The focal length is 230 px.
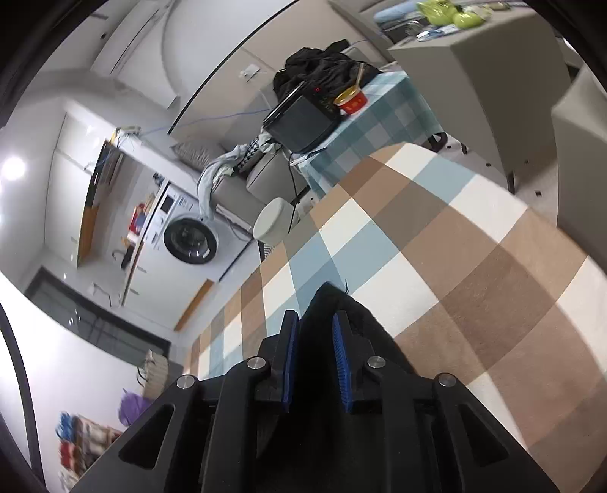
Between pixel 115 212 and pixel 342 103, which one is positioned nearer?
pixel 342 103

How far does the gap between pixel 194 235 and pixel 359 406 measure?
227.2 cm

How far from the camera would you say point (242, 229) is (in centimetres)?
213.2

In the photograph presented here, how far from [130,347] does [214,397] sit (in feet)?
11.065

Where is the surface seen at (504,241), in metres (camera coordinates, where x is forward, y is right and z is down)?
(0.140, 0.152, -0.016)

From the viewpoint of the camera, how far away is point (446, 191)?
0.205 metres

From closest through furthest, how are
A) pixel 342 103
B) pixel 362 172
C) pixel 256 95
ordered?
1. pixel 362 172
2. pixel 342 103
3. pixel 256 95

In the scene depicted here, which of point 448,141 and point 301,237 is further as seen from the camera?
point 448,141

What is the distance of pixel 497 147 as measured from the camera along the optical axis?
42.0cm

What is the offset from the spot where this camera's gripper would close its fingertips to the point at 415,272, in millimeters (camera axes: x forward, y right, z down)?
(64, 89, -27)

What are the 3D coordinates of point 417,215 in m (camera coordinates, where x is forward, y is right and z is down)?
(0.220, 0.107, -0.047)

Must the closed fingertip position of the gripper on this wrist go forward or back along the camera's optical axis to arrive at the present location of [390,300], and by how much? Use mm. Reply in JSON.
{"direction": "forward", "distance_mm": 69}

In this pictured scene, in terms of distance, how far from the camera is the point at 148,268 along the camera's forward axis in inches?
85.72

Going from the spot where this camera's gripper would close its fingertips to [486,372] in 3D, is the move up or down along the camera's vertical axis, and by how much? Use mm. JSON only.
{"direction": "down", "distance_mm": 37}

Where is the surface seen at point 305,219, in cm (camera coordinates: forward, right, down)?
(38.4, -1.4, -7.0)

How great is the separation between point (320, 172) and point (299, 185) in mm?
859

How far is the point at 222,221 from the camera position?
6.579ft

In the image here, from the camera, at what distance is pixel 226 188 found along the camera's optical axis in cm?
155.9

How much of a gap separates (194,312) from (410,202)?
9.477ft

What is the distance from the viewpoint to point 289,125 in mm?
800

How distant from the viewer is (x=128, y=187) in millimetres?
2027

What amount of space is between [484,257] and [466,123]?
63.5 cm

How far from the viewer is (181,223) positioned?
5.908 ft

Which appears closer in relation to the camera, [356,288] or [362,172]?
[356,288]

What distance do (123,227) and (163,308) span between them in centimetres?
121.3

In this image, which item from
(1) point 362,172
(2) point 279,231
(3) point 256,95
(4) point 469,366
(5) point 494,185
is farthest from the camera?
(3) point 256,95

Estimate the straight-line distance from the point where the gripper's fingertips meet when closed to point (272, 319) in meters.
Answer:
0.195
